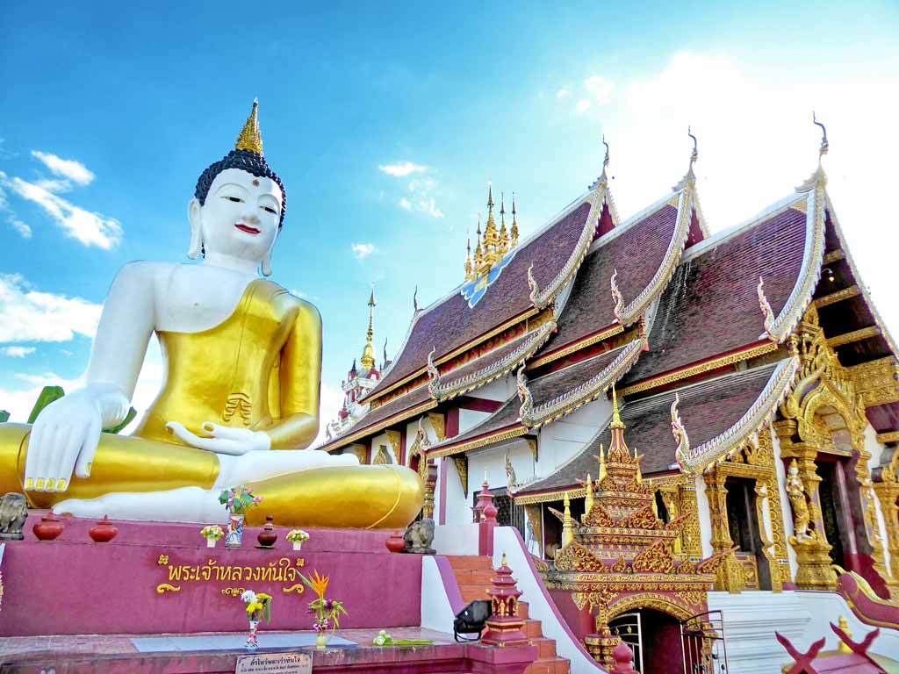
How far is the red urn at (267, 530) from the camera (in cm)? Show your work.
Edge pixels: (272, 518), (258, 547)
True size ≈ 19.4 cm
Apparent size = √((272 - 258)² + (547 - 518)²) = 32 px
Focal length ≈ 650 px
Distance = focal length · true size / apparent size = 650 · 19.4 / 32 = 394.1 cm
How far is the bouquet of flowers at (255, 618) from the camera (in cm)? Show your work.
Edge pixels: (247, 590), (255, 650)
True size ≈ 29.9 cm
Apparent size = √((255 - 247)² + (650 - 590)²) = 61 px
Distance = focal length · true size / apparent size = 650 · 29.9 / 61 = 318.6 cm
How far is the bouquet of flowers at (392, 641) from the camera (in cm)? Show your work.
Edge pixels: (372, 641), (433, 641)
True size ≈ 32.0 cm
Apparent size = 433 - 372 = 61 px
Distance = focal length · true size / apparent size = 650 · 32.0 / 61 = 341.0 cm
